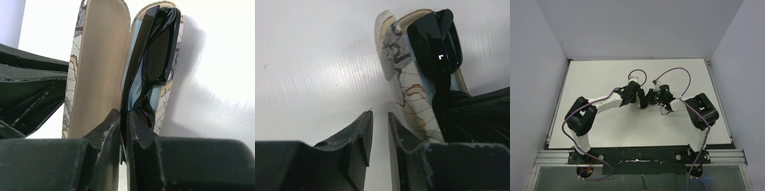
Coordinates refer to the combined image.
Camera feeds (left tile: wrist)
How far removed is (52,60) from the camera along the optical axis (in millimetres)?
156

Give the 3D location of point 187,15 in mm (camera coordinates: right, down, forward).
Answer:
(55, -73, 141)

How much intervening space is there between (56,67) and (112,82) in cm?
6.5

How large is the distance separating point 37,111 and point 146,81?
0.104 meters

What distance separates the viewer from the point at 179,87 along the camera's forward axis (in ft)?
0.478

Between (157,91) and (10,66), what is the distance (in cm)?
11.7

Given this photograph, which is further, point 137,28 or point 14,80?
point 137,28

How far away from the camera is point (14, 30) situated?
544 mm

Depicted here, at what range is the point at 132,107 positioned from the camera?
0.138 metres

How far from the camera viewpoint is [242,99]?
0.114 meters

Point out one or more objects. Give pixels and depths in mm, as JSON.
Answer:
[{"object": "case", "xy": [101, 59], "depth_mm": 136}, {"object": "sunglasses", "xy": [157, 51], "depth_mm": 129}]

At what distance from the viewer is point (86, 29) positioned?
11.7cm

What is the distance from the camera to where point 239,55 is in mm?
115

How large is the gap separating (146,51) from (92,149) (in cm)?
10.9

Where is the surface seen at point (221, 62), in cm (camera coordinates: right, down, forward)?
(7.5, -2.6, 12.2)

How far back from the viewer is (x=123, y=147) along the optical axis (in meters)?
0.128

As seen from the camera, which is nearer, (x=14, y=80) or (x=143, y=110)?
(x=14, y=80)

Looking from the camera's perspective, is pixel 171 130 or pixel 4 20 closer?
pixel 171 130
